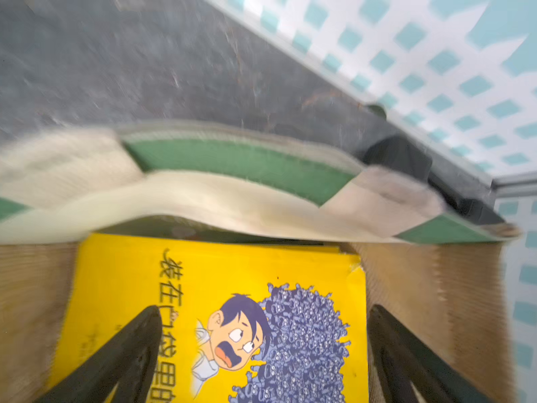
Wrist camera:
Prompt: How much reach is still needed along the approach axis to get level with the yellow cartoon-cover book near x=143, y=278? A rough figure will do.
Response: Only counting the approach direction, the yellow cartoon-cover book near x=143, y=278 is forward of the fingertip plane by 53 mm.

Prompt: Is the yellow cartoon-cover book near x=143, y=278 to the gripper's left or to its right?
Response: Relative to the end effector, the yellow cartoon-cover book near x=143, y=278 falls on the left.

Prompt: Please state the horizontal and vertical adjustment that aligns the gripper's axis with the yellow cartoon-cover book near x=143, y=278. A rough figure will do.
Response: To line the gripper up with the yellow cartoon-cover book near x=143, y=278 in its own frame, it should move 86 mm to the left and 31 mm down.

